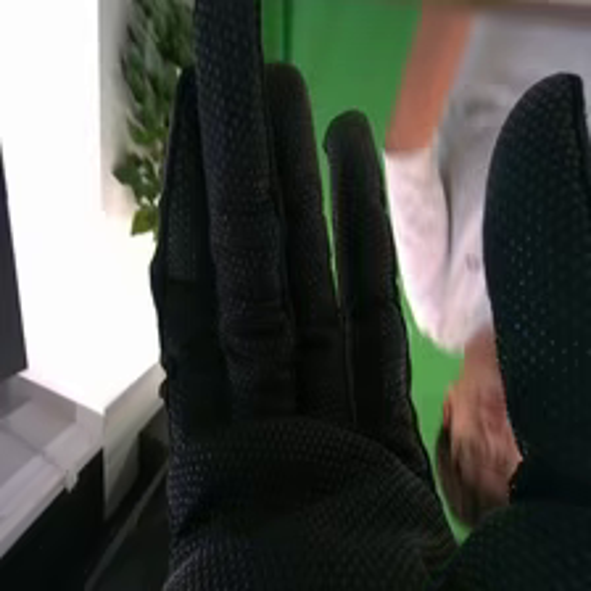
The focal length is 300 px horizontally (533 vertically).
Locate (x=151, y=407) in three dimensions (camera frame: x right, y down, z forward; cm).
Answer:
(-173.0, 75.7, 349.4)

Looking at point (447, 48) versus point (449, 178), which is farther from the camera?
point (449, 178)

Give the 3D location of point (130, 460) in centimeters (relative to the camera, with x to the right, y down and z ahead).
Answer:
(-182.2, 101.9, 320.9)

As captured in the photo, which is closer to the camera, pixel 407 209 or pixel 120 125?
pixel 407 209

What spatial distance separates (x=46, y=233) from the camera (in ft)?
7.488

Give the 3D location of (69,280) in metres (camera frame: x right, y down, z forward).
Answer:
(-1.884, -0.058, 2.434)

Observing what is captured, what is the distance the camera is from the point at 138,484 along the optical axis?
3.331 meters

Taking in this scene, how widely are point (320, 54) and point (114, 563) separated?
2.598 m

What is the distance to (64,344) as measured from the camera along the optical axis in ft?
8.428

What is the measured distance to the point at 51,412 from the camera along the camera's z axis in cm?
268.5

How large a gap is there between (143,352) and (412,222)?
3167 millimetres

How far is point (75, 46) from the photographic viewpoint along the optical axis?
203.4 centimetres

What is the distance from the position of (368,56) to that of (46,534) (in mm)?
2964

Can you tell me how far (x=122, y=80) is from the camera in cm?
224.4

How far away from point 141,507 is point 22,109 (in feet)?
6.400

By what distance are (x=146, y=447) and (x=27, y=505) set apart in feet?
3.993

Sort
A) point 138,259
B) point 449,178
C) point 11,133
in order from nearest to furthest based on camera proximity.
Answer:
point 449,178 → point 11,133 → point 138,259

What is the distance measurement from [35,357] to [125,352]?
675 mm

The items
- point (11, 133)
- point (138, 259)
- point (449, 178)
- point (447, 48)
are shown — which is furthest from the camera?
point (138, 259)

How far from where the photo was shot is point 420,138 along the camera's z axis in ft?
1.942

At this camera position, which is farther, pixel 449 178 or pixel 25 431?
pixel 25 431

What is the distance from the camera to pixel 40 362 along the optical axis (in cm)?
256.6

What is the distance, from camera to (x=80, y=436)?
2645 millimetres
